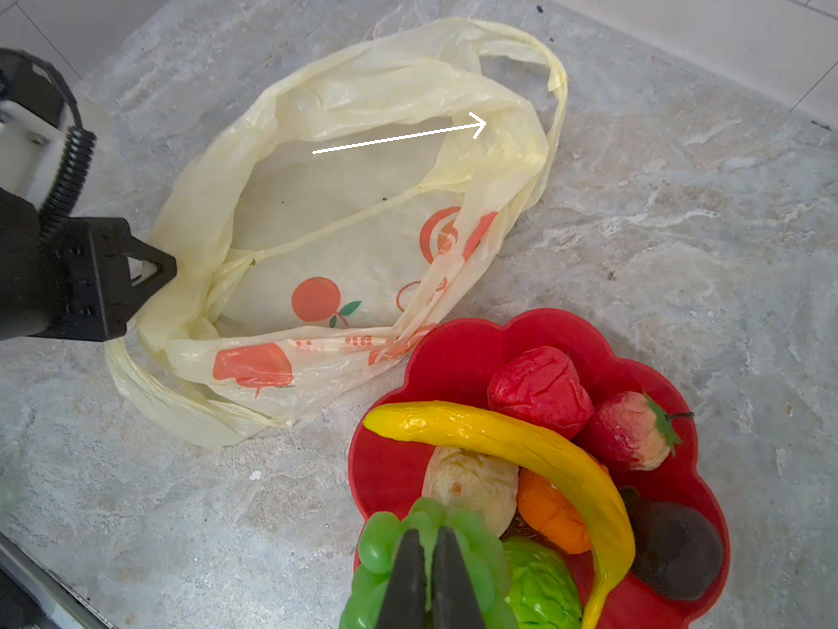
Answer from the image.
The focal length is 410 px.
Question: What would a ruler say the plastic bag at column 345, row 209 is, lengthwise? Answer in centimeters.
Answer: Maybe 40.6 cm.

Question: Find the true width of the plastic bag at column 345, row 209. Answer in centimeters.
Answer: Around 20.0 cm across.

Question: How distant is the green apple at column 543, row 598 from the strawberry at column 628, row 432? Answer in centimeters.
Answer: The distance is about 11.2 cm.

